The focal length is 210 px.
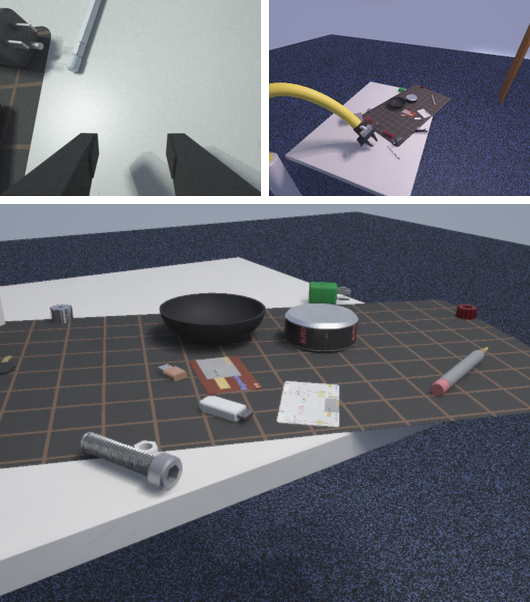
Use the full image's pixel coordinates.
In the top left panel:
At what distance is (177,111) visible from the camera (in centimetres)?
11.1

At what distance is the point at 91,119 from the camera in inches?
4.88

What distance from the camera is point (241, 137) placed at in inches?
3.87

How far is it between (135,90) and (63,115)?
4.8 centimetres

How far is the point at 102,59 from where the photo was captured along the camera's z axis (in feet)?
0.448

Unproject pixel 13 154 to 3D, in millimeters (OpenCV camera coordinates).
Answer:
(-74, 36, 131)

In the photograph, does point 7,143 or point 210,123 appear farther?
point 7,143

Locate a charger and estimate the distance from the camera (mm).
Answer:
(16, 34), 139 mm

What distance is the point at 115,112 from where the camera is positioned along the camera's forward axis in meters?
0.121

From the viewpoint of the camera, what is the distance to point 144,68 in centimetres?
12.6

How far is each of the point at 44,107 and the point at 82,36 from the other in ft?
0.175

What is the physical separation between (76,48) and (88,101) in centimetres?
3.7

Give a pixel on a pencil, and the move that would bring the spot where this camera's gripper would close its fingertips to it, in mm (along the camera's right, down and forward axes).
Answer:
(83, 36), offset (-32, -61, 47)

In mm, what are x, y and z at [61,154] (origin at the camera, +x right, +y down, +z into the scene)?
(-22, 19, 68)

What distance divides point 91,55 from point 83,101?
0.032 metres

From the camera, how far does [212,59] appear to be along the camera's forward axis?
0.115 m

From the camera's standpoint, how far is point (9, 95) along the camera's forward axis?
14.9 cm
